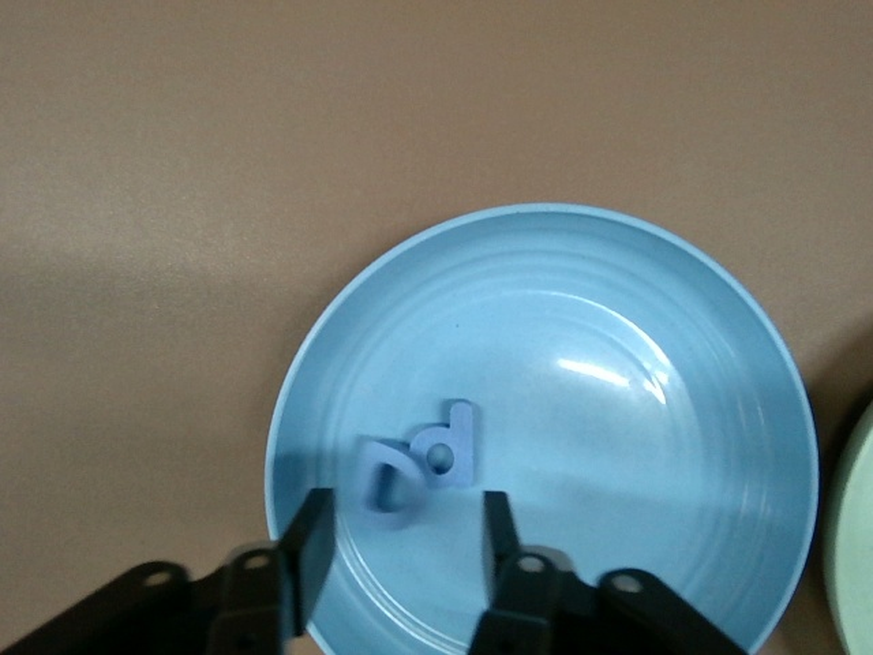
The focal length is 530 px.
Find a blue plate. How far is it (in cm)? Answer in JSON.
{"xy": [643, 450], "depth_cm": 21.0}
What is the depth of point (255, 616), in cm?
9.1
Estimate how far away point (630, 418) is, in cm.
21.0
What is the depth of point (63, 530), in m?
0.21
